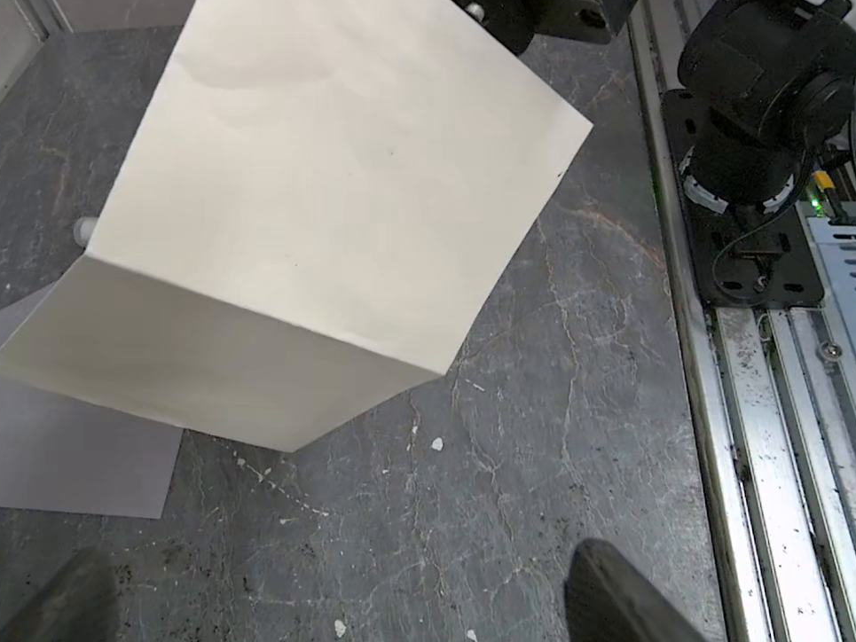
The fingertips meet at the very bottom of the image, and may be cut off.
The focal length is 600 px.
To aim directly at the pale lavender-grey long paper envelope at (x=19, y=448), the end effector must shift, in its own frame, down.
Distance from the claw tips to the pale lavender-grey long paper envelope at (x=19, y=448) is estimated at 420 millimeters.
